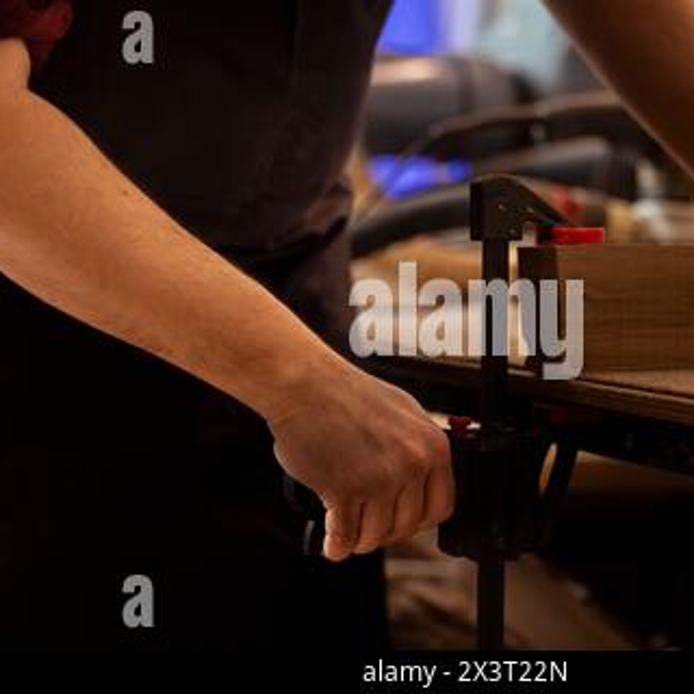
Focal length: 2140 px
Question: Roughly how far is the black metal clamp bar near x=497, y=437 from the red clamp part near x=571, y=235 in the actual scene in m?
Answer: 0.14

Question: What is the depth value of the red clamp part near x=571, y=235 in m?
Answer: 1.33

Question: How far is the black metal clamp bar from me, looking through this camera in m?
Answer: 1.28

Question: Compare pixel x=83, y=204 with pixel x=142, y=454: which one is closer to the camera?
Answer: pixel x=83, y=204

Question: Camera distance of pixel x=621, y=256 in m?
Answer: 1.32

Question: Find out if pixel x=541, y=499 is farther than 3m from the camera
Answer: no

